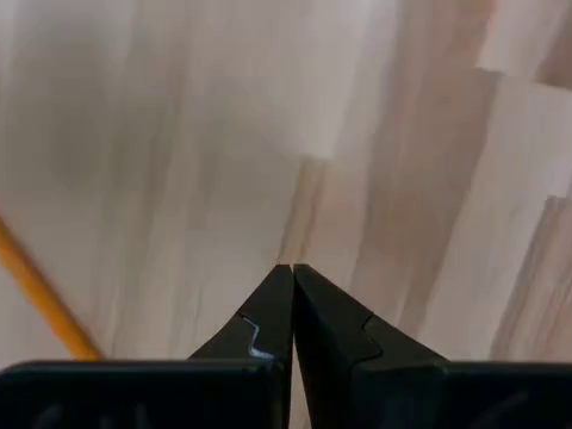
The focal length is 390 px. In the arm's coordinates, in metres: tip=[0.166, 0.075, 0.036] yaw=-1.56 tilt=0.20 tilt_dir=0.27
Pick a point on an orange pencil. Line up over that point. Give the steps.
Orange pencil: pixel (7, 250)
Where the gripper would land: (295, 253)
Offset right in the image: about -0.110 m
Offset up in the image: about 0.001 m
Image right, in the arm's axes = (cos(yaw), sin(yaw)) = (cos(-1.56), sin(-1.56)) = (0.011, -1.000)
Image up, in the arm's axes = (-sin(yaw), cos(yaw)) = (1.000, 0.011)
Move = offset right * image right + offset up * image up = -0.110 * (0.011, -1.000) + 0.001 * (1.000, 0.011) = (0.000, 0.110) m
Goal = tip + move = (0.166, 0.075) + (0.000, 0.110) = (0.166, 0.185) m
Distance to move = sqrt(0.000^2 + 0.110^2) = 0.110 m
Lined up to begin with (within 0.02 m)? 0.110 >= 0.02, so no
